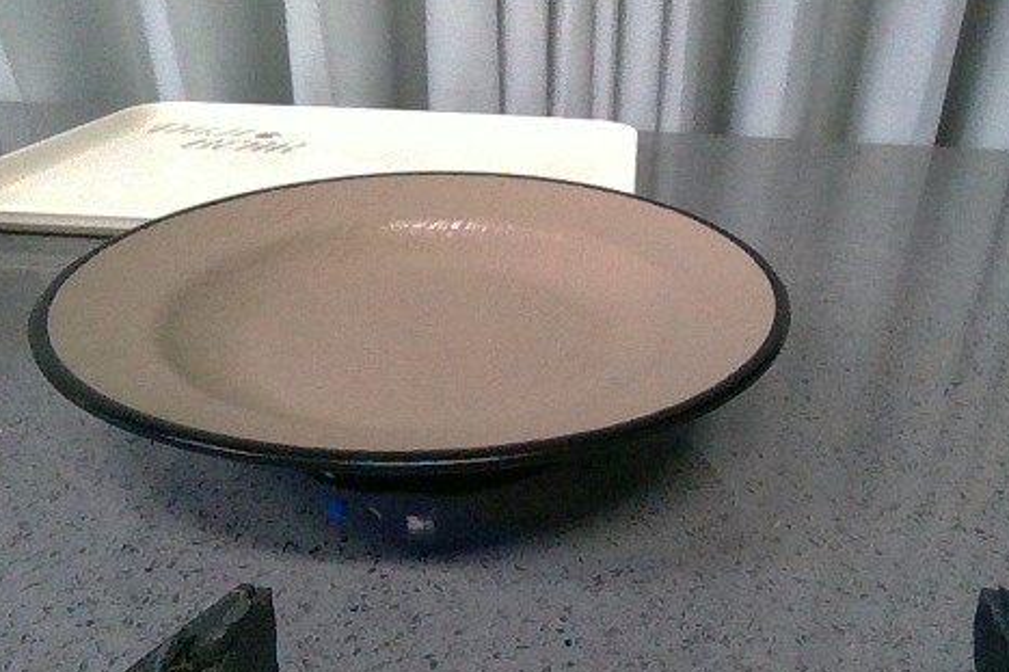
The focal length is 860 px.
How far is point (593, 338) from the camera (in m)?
0.30
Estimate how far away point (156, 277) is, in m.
0.28
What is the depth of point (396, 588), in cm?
21.6
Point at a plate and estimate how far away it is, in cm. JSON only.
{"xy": [374, 323], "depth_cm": 31.0}
